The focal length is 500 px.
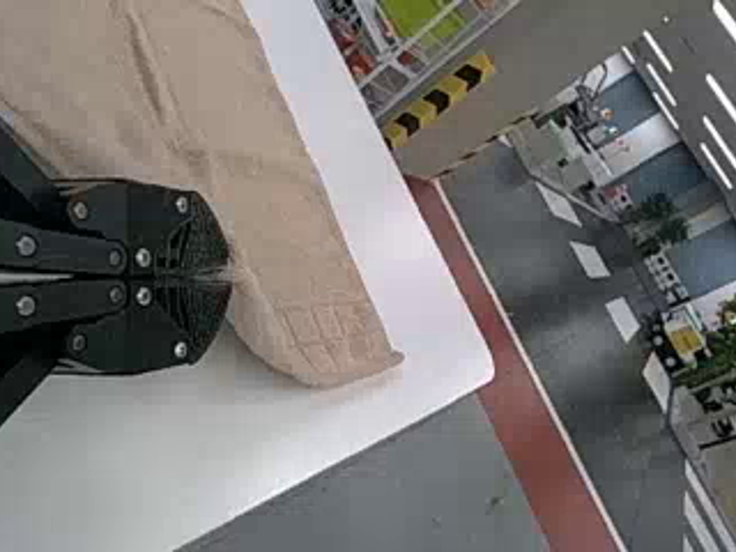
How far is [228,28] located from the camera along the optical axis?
50.8cm

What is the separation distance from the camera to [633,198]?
1229.0cm

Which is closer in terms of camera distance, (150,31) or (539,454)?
(150,31)

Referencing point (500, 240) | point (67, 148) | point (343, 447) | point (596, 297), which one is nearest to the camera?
point (67, 148)

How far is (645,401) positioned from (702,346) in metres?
3.108

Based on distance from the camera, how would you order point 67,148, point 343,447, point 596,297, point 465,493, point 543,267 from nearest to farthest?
point 67,148, point 343,447, point 465,493, point 543,267, point 596,297

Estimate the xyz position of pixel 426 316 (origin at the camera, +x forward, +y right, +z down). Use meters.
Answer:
(0.555, 0.066, 0.045)

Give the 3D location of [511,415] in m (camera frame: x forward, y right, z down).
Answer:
(2.549, 0.748, 0.723)

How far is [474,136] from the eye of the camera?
115.16 inches

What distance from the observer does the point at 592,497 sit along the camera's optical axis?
2817mm

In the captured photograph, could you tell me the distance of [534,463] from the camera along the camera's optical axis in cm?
247.1

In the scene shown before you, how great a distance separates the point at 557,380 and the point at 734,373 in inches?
219.89

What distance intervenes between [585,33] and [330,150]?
2338mm

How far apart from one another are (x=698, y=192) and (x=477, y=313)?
11.701m

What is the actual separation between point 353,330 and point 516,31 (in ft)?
7.238

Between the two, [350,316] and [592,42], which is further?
[592,42]

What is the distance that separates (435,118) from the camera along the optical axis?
2.516m

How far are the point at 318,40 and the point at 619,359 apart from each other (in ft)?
18.242

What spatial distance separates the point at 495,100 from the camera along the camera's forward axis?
102.96 inches

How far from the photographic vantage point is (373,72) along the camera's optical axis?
1.808m

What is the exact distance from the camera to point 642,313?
337.76 inches

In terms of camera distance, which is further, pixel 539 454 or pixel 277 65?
pixel 539 454

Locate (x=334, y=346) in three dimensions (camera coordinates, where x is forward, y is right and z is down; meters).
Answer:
(0.406, -0.026, 0.057)
